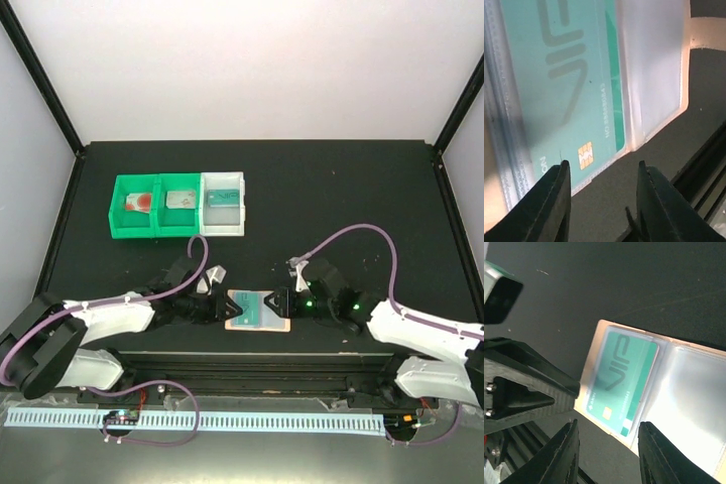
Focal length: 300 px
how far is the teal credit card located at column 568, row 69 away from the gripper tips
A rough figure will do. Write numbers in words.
Four centimetres
